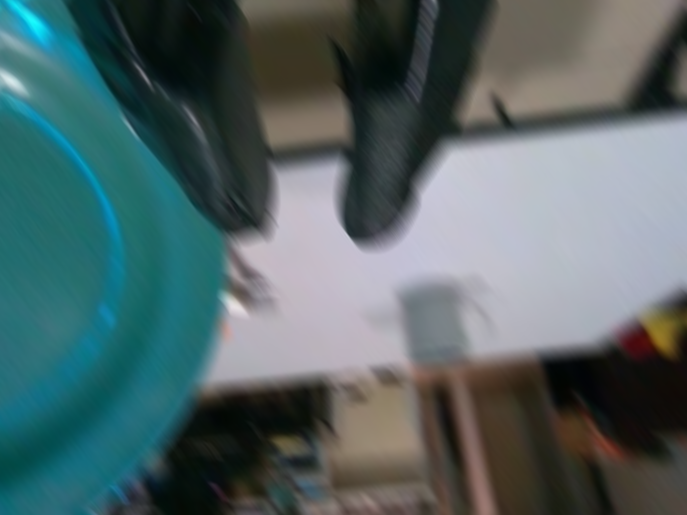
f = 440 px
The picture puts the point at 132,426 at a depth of 14.4cm.
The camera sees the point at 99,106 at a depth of 13.9cm.
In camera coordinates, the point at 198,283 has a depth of 15.2cm.
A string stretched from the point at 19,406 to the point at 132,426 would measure 3.4cm.
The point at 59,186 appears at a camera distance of 13.9cm.
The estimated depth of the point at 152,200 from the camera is 14.8cm.
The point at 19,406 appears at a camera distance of 13.6cm.
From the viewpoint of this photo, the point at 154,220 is 15.0cm away.
